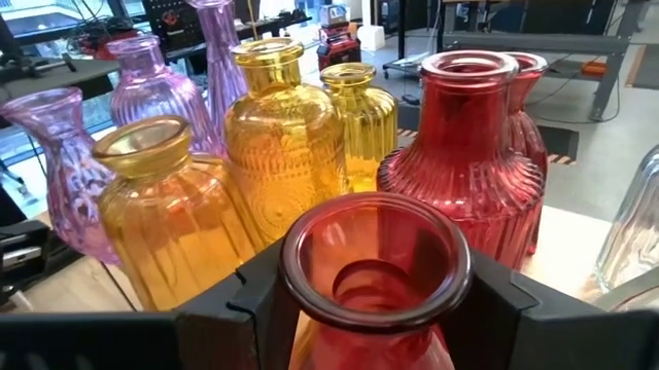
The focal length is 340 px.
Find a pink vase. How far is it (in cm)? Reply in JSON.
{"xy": [46, 112], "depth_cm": 18.0}
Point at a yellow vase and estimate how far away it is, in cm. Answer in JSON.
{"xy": [179, 225], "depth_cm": 12.6}
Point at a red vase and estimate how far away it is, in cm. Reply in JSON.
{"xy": [458, 170], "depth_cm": 11.0}
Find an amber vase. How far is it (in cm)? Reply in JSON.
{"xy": [367, 106], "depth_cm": 21.4}
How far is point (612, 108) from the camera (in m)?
2.55
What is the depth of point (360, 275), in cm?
9.6
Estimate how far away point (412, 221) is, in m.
0.09
